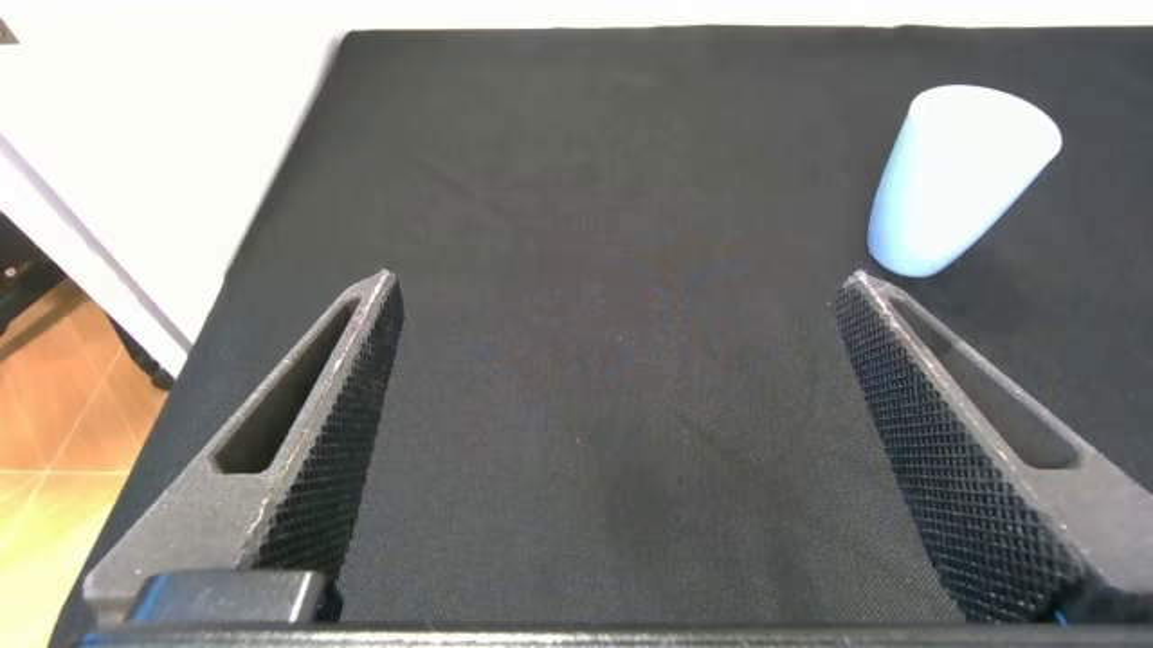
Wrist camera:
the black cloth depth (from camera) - 339 millimetres
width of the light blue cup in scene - 73 millimetres
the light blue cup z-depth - 307 millimetres
